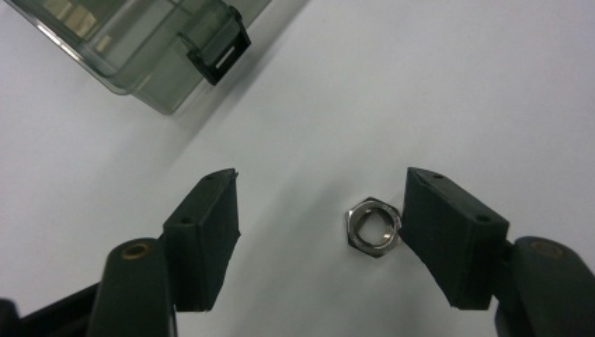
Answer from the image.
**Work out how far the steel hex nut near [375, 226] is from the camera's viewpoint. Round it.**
5 in

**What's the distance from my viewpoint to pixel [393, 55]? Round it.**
5 in

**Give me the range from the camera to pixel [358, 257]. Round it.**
5 in

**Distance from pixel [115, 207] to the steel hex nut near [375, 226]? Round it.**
5 in

